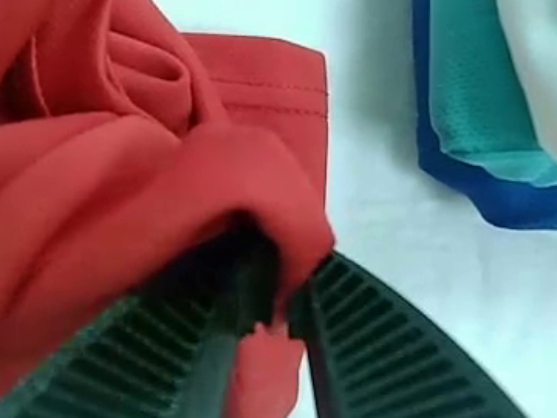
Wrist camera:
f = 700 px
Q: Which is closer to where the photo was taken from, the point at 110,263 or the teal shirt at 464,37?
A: the point at 110,263
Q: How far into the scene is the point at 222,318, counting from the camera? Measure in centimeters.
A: 11.1 cm
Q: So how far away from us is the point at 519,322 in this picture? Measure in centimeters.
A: 17.4 cm
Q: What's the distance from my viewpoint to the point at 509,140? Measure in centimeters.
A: 13.3 cm
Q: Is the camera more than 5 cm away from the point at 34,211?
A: yep
